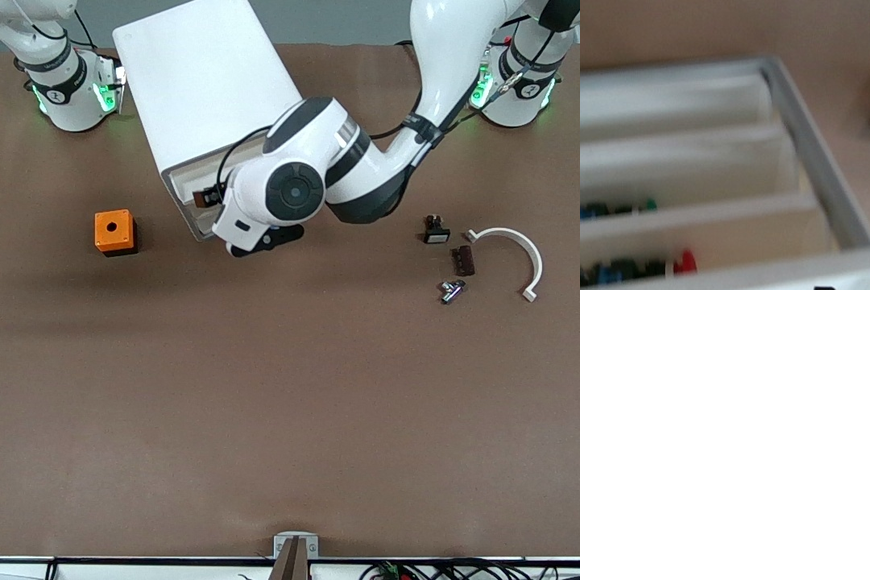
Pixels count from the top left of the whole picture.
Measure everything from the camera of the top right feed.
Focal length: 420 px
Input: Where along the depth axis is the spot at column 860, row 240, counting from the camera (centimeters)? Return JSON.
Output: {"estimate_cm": 22.9}
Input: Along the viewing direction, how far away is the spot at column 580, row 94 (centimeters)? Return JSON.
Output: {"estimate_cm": 33.2}
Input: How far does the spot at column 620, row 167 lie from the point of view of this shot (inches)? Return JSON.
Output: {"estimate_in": 11.8}
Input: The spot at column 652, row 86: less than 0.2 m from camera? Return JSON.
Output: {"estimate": false}
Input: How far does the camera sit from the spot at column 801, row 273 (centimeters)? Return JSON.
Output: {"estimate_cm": 20.2}
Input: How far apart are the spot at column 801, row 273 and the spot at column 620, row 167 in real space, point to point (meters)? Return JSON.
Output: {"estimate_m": 0.157}
